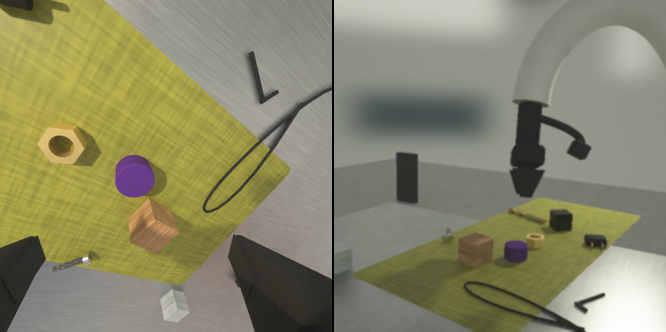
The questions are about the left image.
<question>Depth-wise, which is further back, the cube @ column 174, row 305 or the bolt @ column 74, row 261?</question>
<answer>the cube</answer>
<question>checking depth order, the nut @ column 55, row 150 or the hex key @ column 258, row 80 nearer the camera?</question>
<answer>the nut</answer>
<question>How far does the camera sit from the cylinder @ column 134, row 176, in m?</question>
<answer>0.171 m</answer>
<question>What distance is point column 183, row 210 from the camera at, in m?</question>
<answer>0.241 m</answer>
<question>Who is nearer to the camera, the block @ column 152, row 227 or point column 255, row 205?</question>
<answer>the block @ column 152, row 227</answer>
